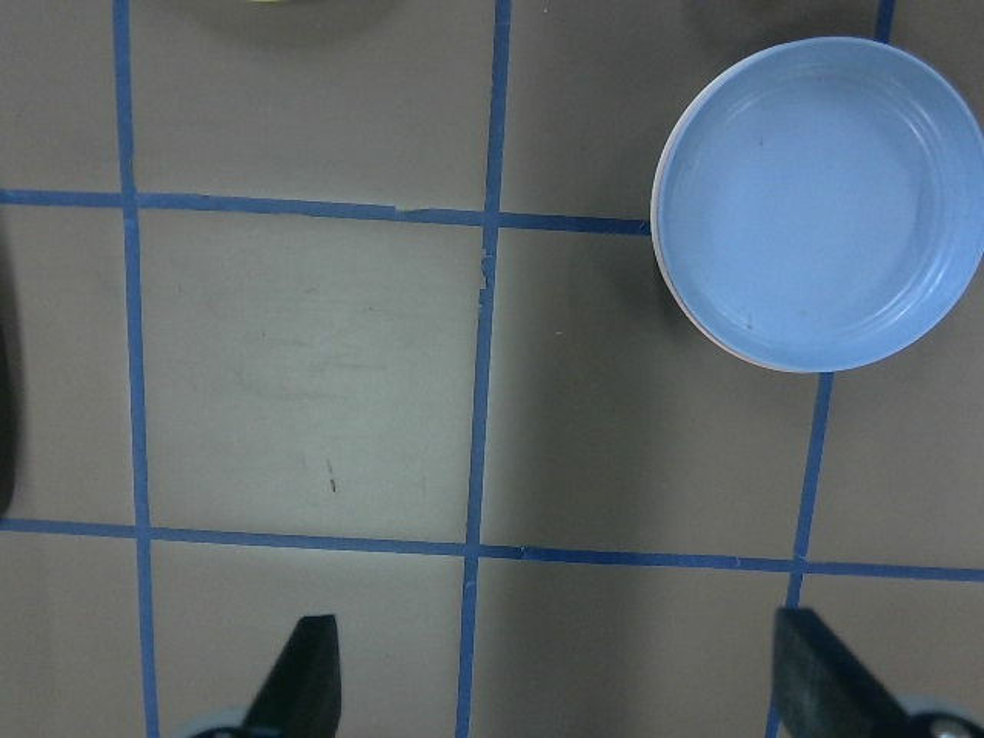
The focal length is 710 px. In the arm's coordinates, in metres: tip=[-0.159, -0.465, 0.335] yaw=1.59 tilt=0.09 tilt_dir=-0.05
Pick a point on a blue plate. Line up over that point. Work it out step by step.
Blue plate: at (818, 191)
Spot straight below the gripper: (517, 356)
Gap right in the picture ≈ 0.198 m
Gap up in the picture ≈ 0.111 m
Picture right, in the arm's axes = (cos(yaw), sin(yaw)) = (cos(1.59), sin(1.59)) = (-0.019, 1.000)
Picture up, in the arm's axes = (-sin(yaw), cos(yaw)) = (-1.000, -0.019)
Move = gap right × picture right + gap up × picture up = 0.198 × (-0.019, 1.000) + 0.111 × (-1.000, -0.019) = (-0.115, 0.196) m
Target = tip + move = (-0.159, -0.465) + (-0.115, 0.196) = (-0.274, -0.269) m
Distance to move = √((-0.115)² + 0.196²) = 0.227 m
Lined up to begin with (within 0.02 m)? 0.227 ≥ 0.02, so no
